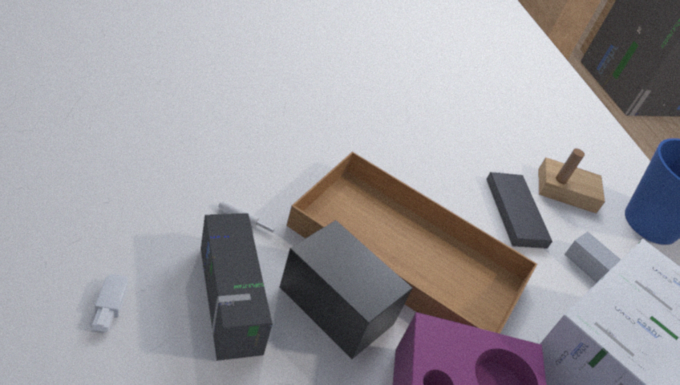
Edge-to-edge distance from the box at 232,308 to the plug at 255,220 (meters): 0.02 metres
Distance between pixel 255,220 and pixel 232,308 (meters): 0.13 metres
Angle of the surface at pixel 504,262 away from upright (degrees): 1 deg
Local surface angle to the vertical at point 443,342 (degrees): 90 deg
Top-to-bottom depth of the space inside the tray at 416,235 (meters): 0.03 metres
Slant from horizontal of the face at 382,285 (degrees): 0 deg
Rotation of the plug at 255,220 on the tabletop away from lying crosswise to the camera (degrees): 24 deg
